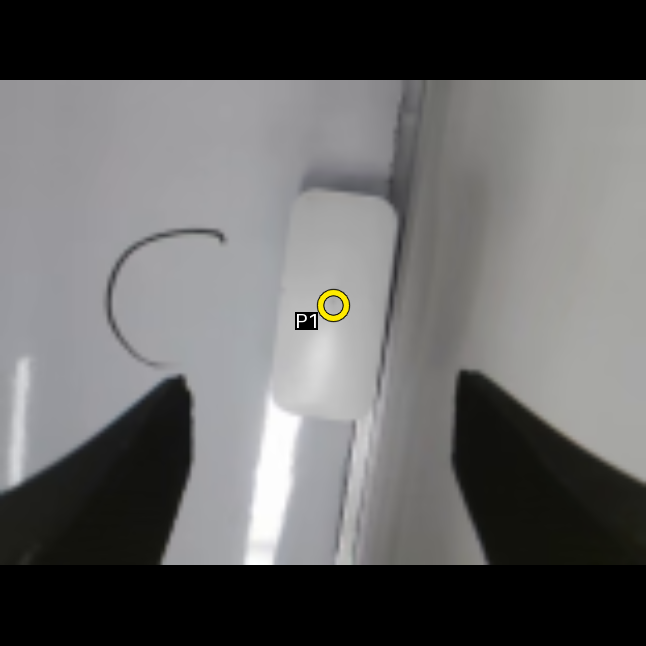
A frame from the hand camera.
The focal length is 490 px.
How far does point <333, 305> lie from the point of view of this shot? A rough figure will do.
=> 28cm
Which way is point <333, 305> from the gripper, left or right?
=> Right
